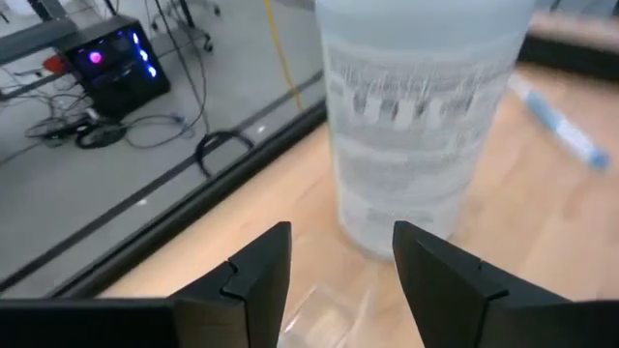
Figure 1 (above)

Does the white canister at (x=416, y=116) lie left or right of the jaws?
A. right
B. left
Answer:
A.
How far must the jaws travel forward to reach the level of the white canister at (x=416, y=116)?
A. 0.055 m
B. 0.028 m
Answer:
A.
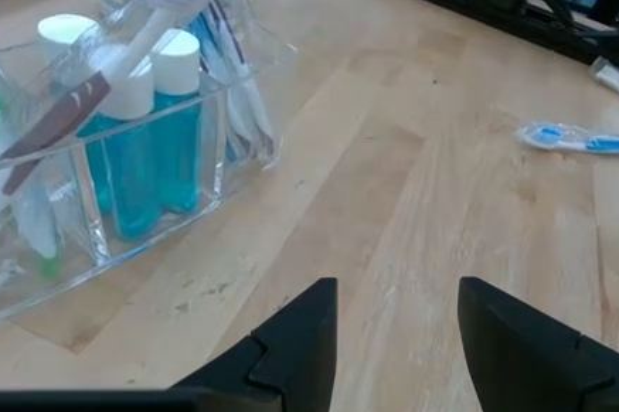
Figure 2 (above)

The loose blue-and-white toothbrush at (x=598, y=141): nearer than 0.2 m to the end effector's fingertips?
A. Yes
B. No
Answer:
B.
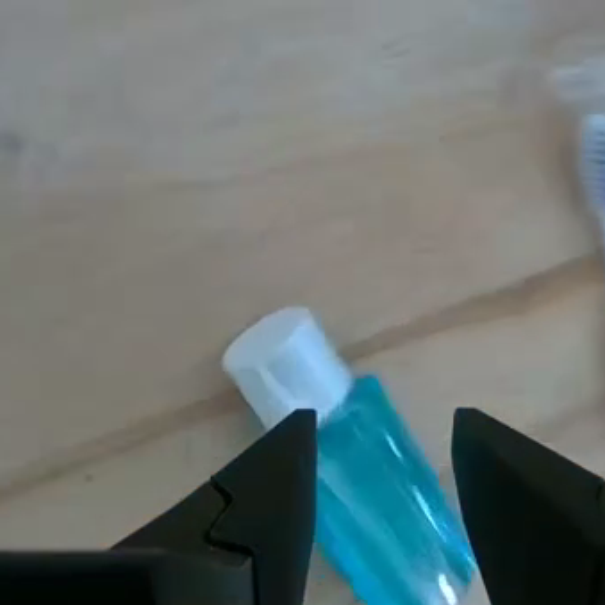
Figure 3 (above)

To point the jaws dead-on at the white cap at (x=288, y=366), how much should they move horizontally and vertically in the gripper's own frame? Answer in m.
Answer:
left 0.019 m, then up 0.004 m
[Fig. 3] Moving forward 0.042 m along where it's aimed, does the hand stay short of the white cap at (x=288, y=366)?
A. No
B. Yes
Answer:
A.
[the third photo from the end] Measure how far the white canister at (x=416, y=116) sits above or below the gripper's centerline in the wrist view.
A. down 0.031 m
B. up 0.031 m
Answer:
B.
